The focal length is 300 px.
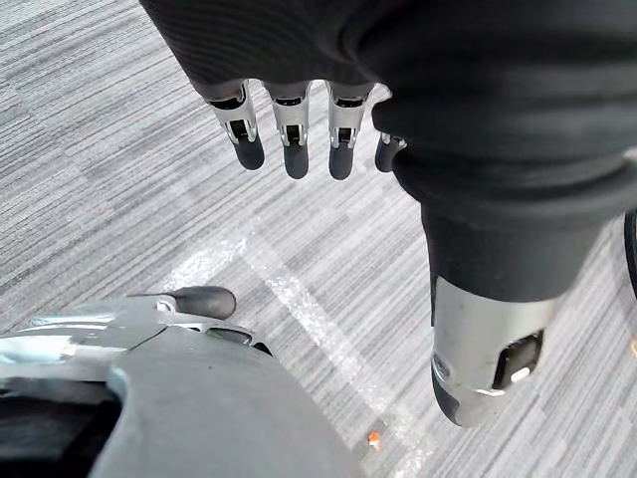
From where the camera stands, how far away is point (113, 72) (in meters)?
0.526

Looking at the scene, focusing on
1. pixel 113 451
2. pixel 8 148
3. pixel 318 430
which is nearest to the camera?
pixel 113 451

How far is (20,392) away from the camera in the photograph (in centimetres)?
14.3

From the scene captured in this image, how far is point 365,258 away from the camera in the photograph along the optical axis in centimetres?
63.5

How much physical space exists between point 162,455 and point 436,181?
0.105 m

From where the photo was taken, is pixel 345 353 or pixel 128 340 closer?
pixel 128 340

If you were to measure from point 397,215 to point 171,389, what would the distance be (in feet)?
1.964

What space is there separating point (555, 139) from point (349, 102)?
10.8 centimetres

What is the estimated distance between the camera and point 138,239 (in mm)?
509

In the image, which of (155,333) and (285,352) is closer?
(155,333)

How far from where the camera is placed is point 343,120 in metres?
0.156

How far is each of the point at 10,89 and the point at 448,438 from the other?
1.048 m

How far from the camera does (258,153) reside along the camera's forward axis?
0.172 metres

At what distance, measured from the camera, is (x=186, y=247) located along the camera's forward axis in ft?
1.739

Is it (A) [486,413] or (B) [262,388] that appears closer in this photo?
(A) [486,413]

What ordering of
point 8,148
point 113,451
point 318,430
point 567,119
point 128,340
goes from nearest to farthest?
point 567,119, point 113,451, point 318,430, point 128,340, point 8,148

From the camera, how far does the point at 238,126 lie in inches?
5.86

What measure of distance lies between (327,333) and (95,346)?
0.468 meters

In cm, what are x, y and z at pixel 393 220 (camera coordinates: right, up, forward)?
(14.7, 6.1, 66.2)

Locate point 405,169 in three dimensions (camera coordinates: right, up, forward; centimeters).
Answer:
(1.8, 1.8, 7.1)

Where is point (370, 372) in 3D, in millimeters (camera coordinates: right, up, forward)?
(91, -257, 623)

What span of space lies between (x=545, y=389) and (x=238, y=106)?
956mm

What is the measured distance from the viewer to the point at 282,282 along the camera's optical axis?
1.895ft
